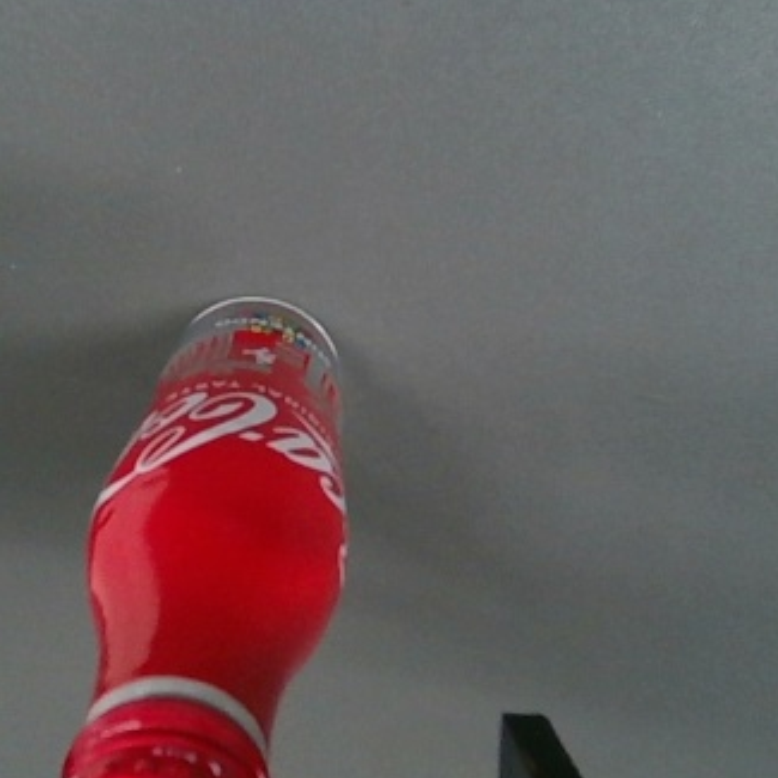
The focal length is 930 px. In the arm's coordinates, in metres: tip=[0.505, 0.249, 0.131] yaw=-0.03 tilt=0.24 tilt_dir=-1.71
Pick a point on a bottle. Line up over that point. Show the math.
Bottle: at (214, 556)
Going straight down, the gripper lands at: (219, 731)
Error right in the picture ≈ -0.001 m
Error up in the picture ≈ 0.029 m
Picture right, in the arm's axes = (cos(yaw), sin(yaw)) = (cos(-0.03), sin(-0.03)) = (1.000, -0.030)
Picture up, in the arm's axes = (-sin(yaw), cos(yaw)) = (0.030, 1.000)
Move = error right * picture right + error up * picture up = -0.001 * (1.000, -0.030) + 0.029 * (0.030, 1.000) = (0.000, 0.029) m
Target = tip + move = (0.505, 0.249) + (0.000, 0.029) = (0.505, 0.278) m
Length of the move = sqrt(0.000^2 + 0.029^2) = 0.029 m
Already lined up (within 0.02 m)? 0.029 >= 0.02, so no
